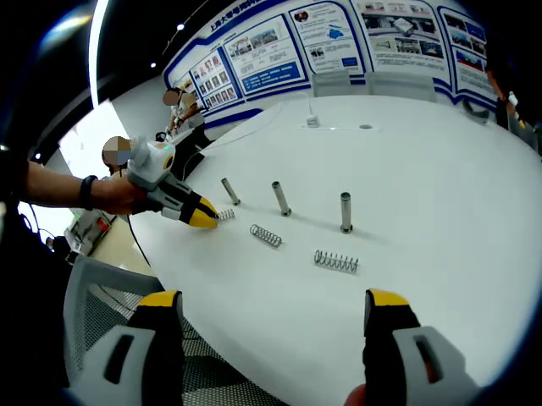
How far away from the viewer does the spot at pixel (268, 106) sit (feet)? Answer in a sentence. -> Its depth is about 8.0 ft.
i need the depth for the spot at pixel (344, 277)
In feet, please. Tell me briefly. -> 0.6 ft or so.
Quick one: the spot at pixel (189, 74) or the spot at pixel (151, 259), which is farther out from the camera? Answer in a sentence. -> The spot at pixel (189, 74), it's more distant.
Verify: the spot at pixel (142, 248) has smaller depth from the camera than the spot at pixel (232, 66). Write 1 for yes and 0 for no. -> 1
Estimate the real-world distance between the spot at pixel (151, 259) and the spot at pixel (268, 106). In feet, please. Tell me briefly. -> About 9.0 ft.
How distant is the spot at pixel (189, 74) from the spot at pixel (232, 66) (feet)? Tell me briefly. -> About 4.4 ft.
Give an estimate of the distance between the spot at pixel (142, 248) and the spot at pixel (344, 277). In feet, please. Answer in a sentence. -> The distance is about 1.5 ft.
